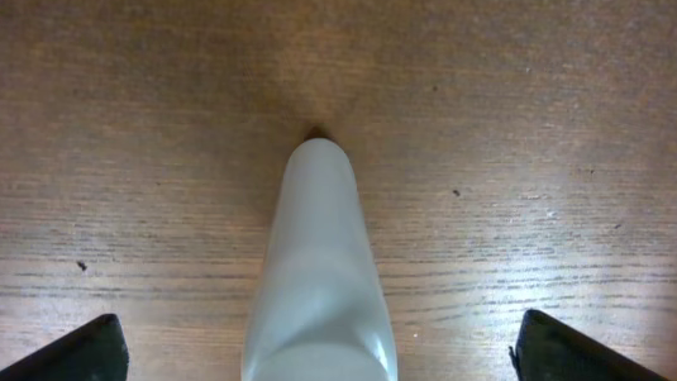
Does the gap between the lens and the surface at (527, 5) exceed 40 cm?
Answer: No
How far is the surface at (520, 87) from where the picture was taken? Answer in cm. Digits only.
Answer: 15.9
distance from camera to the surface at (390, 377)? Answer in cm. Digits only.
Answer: 7.8
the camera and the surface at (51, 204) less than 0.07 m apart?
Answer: No
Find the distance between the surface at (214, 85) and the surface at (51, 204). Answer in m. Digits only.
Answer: 0.089
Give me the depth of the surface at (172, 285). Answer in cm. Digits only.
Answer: 18.4
